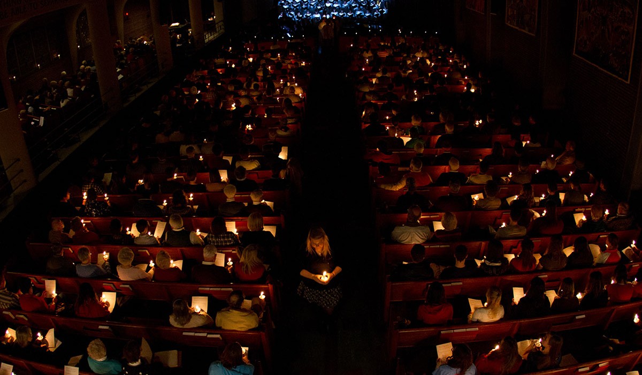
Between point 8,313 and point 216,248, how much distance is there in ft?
9.31

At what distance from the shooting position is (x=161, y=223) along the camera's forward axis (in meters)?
8.52

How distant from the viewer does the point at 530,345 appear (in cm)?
618

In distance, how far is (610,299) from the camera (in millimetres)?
6816

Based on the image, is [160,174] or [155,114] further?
[155,114]

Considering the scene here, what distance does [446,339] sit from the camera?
629 cm

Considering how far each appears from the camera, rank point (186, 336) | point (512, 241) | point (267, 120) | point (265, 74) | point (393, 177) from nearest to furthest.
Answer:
point (186, 336), point (512, 241), point (393, 177), point (267, 120), point (265, 74)

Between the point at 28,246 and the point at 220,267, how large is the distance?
12.6 ft

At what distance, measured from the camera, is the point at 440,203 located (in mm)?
8938

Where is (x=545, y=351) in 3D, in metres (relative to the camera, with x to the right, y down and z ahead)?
(2.49, 1.81, 5.79)

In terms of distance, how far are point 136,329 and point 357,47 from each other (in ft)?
57.9

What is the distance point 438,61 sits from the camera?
746 inches

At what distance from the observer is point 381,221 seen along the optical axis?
8750 mm

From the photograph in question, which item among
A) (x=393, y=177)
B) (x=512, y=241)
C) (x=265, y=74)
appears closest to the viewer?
(x=512, y=241)

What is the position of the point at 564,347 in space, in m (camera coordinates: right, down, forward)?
(3.22, 2.11, 6.93)

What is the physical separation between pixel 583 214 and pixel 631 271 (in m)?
1.44

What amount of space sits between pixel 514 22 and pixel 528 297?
13.7 meters

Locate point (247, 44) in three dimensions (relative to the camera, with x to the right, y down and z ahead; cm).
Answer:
(-331, -646, 2375)

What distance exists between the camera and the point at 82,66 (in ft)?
65.0

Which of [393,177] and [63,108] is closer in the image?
[393,177]

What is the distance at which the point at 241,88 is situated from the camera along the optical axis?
16203mm

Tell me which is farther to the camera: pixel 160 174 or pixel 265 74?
pixel 265 74

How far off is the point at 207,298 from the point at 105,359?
1.50m
